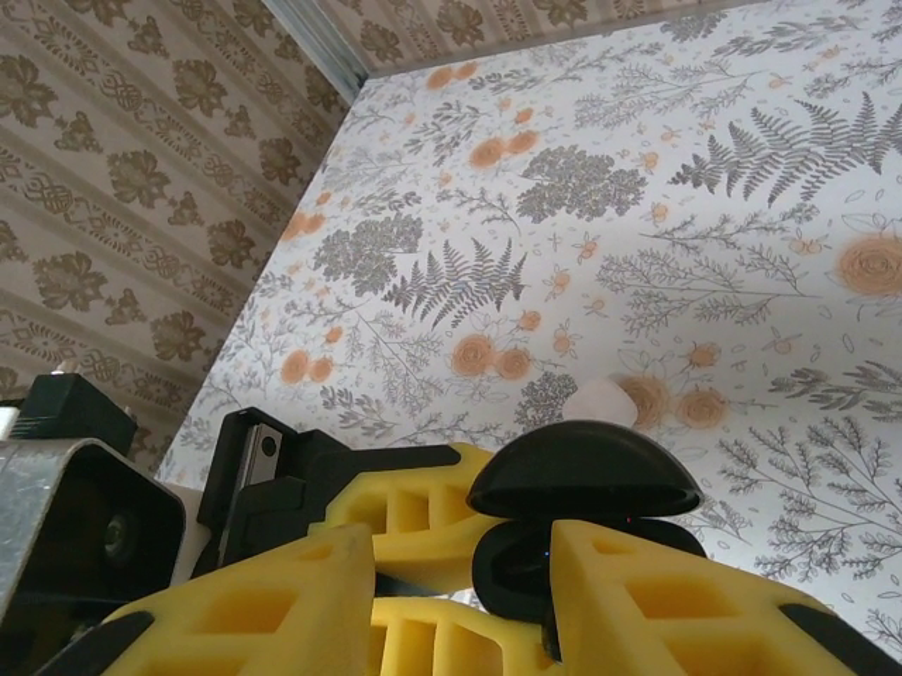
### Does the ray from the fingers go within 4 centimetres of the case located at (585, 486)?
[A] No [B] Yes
B

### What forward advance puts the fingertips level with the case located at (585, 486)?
1.4 centimetres

